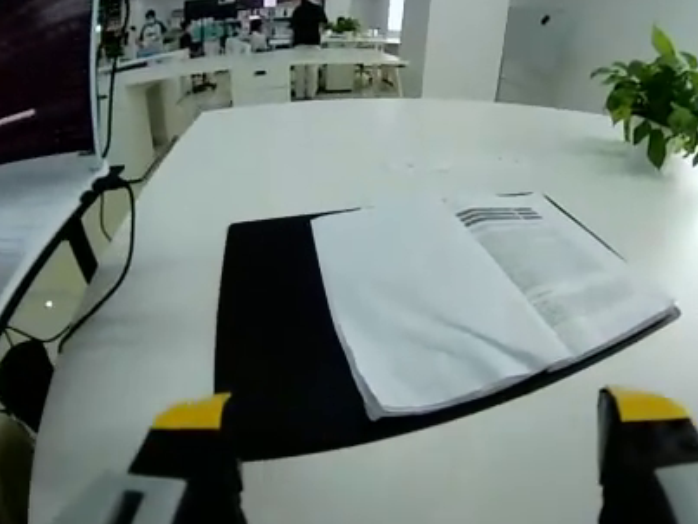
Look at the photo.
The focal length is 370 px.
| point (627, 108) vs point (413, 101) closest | Point (627, 108). |
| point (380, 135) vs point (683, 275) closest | Point (683, 275). |
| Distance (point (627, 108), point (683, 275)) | 0.562 m. |
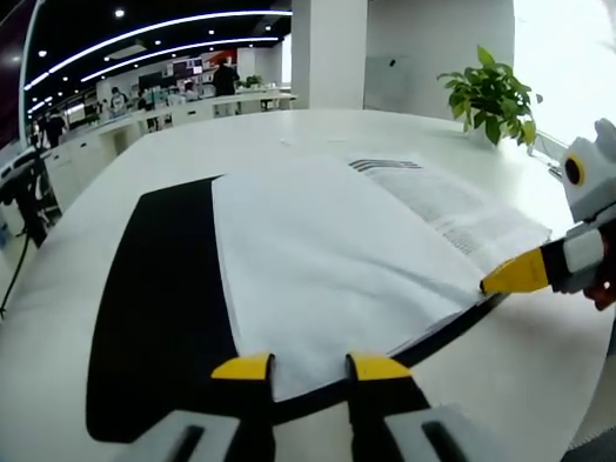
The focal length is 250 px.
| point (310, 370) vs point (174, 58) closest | Point (310, 370). |
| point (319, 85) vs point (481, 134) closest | Point (481, 134). |
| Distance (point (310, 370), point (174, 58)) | 7.608 m. |
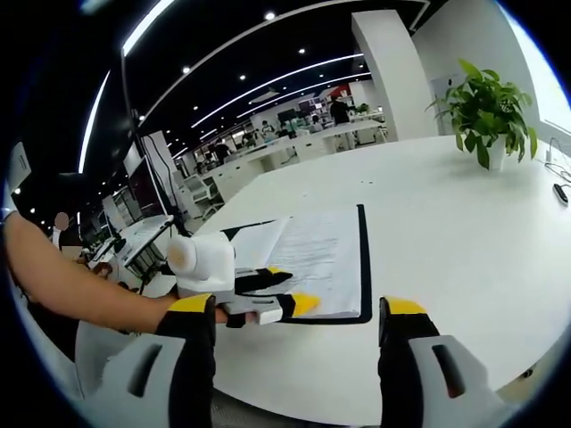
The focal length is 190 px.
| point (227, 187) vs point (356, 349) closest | Point (356, 349). |
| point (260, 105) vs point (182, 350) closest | Point (182, 350). |
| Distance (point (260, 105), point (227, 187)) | 4.135 m. |
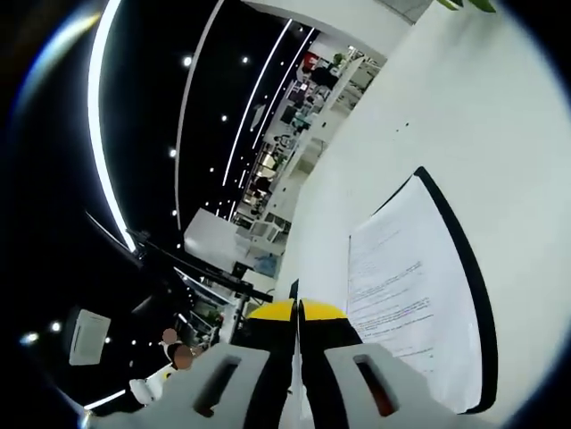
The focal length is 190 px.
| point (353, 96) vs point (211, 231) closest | Point (353, 96). |
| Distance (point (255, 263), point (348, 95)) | 4.626 m. |
